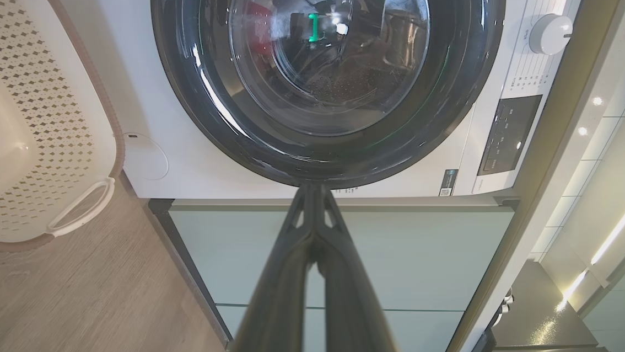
Q: Report the depth value at the surface at (x=18, y=246).
[1] 20.5 centimetres
[2] 30.1 centimetres
A: 2
Q: What's the camera depth reading for the surface at (x=406, y=58)?
[1] 39.9 centimetres
[2] 26.0 centimetres
A: 1
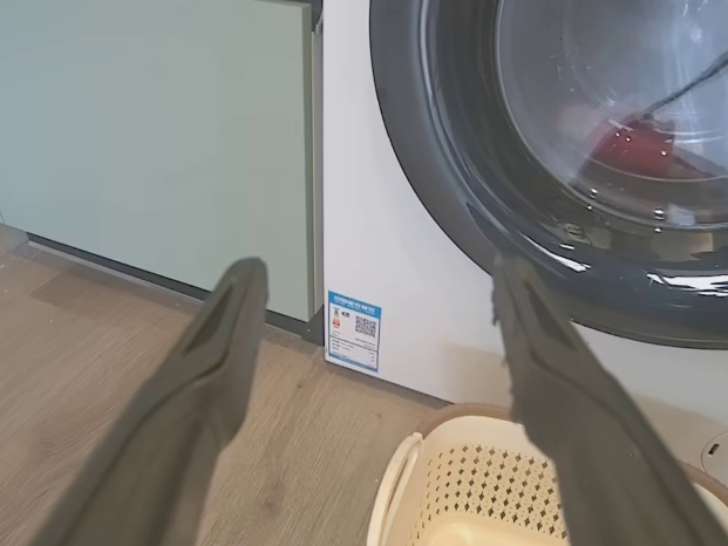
Q: Report the depth value at the surface at (x=664, y=495).
[1] 6.3 centimetres
[2] 11.1 centimetres
A: 1
Q: What's the camera depth reading for the surface at (x=605, y=287)?
[1] 48.5 centimetres
[2] 24.9 centimetres
A: 1
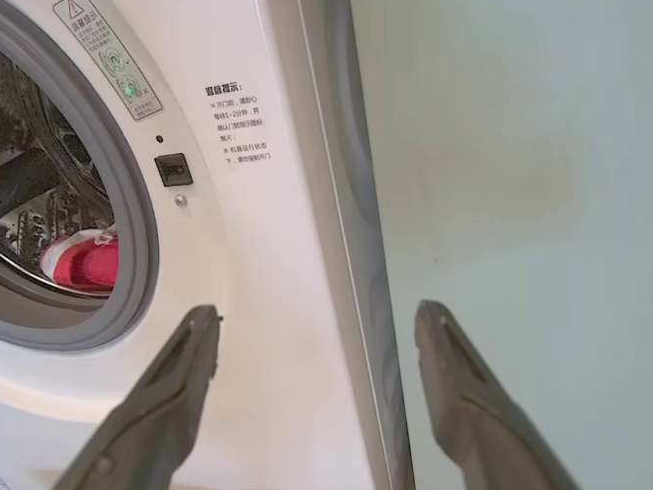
Q: Report the depth value at the surface at (x=266, y=117).
[1] 14.1 centimetres
[2] 7.2 centimetres
[3] 27.3 centimetres
[4] 3.7 centimetres
A: 3
Q: What's the camera depth reading for the surface at (x=157, y=459)?
[1] 7.1 centimetres
[2] 3.3 centimetres
A: 1
